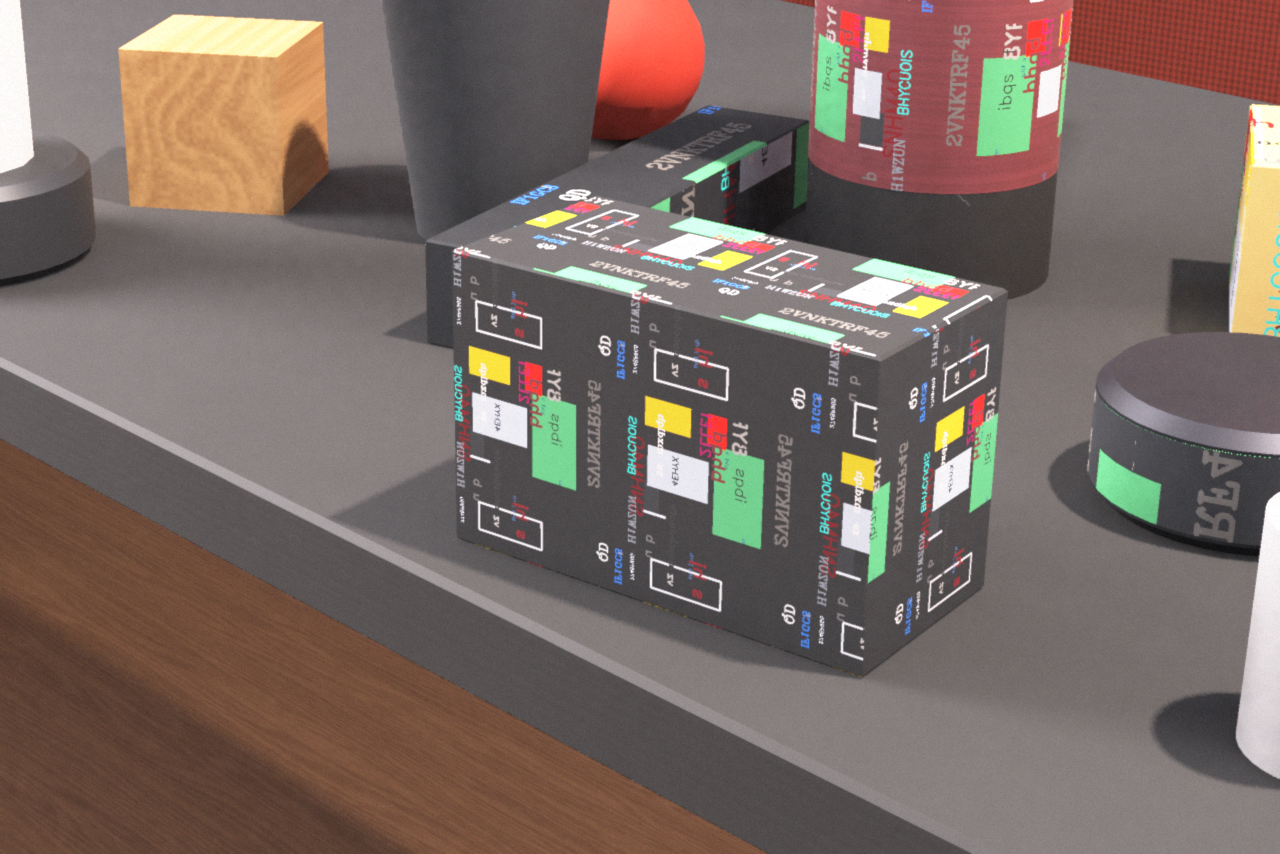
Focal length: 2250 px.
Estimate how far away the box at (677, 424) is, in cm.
56.9
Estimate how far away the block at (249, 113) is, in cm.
90.7
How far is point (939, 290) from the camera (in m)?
0.539
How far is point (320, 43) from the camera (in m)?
0.888
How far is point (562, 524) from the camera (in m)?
0.569
